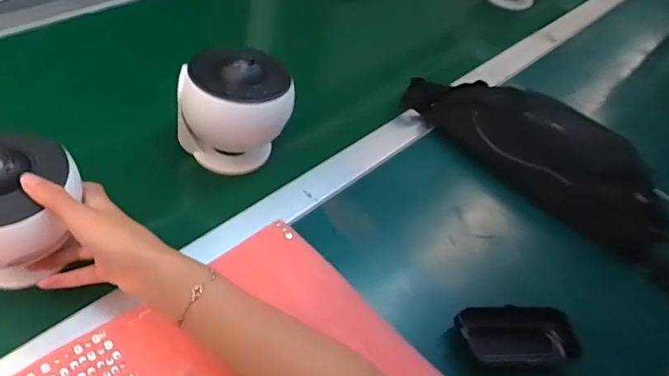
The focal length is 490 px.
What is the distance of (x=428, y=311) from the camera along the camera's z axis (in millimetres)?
470

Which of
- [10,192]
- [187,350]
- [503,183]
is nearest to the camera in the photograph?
[10,192]

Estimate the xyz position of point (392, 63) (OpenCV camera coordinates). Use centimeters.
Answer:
(10.9, -24.0, 97.0)

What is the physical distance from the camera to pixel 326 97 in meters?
1.061

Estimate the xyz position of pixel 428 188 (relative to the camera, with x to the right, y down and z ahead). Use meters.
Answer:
(0.104, 0.001, 0.565)

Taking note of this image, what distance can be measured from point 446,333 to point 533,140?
0.264 metres

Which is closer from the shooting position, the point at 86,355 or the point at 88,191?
the point at 86,355

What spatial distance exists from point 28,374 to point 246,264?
198 millimetres

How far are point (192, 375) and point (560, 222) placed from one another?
0.414 metres

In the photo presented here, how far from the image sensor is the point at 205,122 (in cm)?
49.5

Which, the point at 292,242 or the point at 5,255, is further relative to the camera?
the point at 292,242

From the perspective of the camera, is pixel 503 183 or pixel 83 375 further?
pixel 503 183

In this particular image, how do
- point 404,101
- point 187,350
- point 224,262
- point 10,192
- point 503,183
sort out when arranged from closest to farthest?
1. point 10,192
2. point 187,350
3. point 224,262
4. point 503,183
5. point 404,101

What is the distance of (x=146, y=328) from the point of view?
382mm

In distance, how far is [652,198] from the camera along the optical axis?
564 mm

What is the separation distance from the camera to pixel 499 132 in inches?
24.92

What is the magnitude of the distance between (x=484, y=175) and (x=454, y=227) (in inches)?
3.41

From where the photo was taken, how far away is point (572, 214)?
1.802 feet

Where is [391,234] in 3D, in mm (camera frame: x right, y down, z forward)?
(58, 49, 518)

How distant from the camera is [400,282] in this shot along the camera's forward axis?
0.493 metres

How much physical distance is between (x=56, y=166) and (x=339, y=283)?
0.260 m

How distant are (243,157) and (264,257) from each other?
128 mm

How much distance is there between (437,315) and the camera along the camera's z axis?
0.464m
